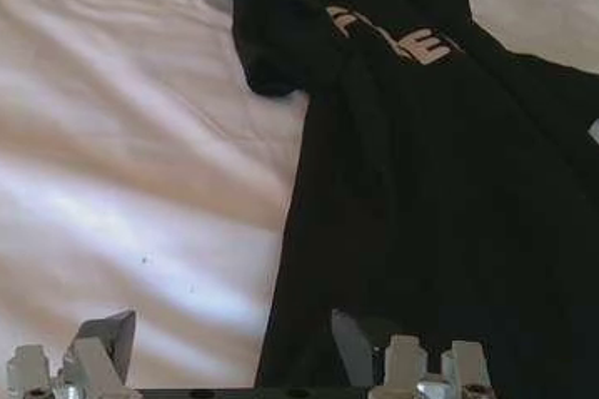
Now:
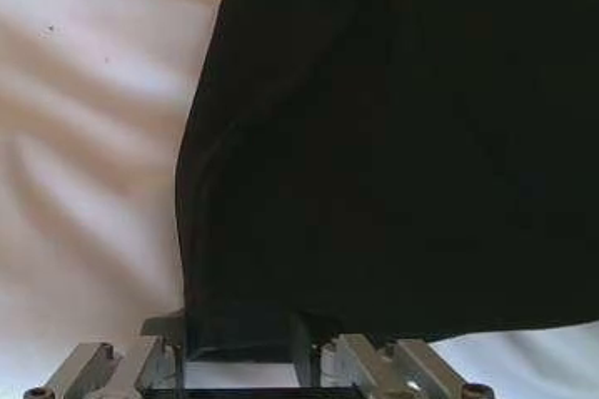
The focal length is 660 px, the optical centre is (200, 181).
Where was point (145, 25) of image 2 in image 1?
[221, 253]
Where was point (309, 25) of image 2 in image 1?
[361, 247]
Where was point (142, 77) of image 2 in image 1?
[222, 306]
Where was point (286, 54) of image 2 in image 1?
[343, 279]
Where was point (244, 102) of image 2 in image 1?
[311, 332]
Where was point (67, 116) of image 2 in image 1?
[164, 352]
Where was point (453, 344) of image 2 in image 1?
out of view
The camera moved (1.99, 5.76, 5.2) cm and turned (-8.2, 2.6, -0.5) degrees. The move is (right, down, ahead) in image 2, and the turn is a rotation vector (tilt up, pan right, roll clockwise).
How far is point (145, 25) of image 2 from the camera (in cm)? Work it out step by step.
In image 1: (221, 253)
Lens distortion: small
Corrected for the turn = (221, 253) rotated by (8.2, -2.6, 0.5) degrees = (191, 158)
Disparity in y = 158 - 25 = 133 px
Pixels from centre = 158 - 181 = -23 px
Depth = (focal length * move down - pixels from centre * move ahead) / disparity = (660 * 5.76 - (-23) * 5.2) / 133 = (3801.6 - (-119.6)) / 133 = 3921.2 / 133 = 29.5 cm
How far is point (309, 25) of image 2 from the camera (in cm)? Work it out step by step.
In image 1: (361, 247)
Lens distortion: small
Corrected for the turn = (361, 247) rotated by (8.2, -2.6, 0.5) degrees = (329, 153)
Disparity in y = 153 - 25 = 128 px
Pixels from centre = 153 - 181 = -28 px
Depth = (focal length * move down - pixels from centre * move ahead) / disparity = (660 * 5.76 - (-28) * 5.2) / 128 = (3801.6 - (-145.6)) / 128 = 3947.2 / 128 = 30.8 cm
